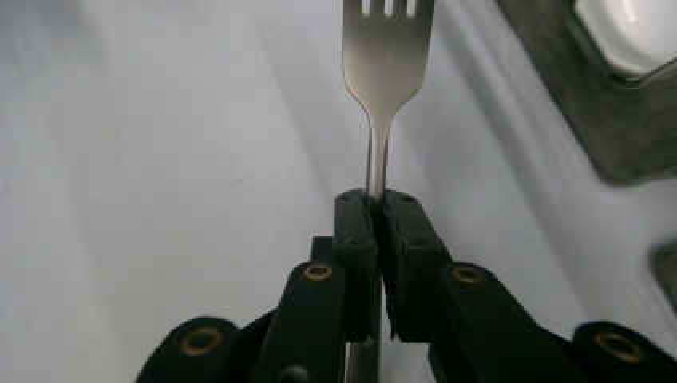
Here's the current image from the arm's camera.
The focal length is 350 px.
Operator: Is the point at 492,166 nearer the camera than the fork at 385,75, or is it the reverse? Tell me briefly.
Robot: The fork at 385,75.
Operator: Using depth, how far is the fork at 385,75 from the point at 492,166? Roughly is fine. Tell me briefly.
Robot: About 81 millimetres.
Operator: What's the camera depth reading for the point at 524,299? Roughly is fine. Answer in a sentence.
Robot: I'd estimate 136 millimetres.
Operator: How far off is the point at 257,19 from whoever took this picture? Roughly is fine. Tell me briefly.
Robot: Around 157 millimetres.
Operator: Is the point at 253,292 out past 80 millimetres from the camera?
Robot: Yes
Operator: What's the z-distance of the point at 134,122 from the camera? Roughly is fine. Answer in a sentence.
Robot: It's roughly 152 millimetres from the lens.
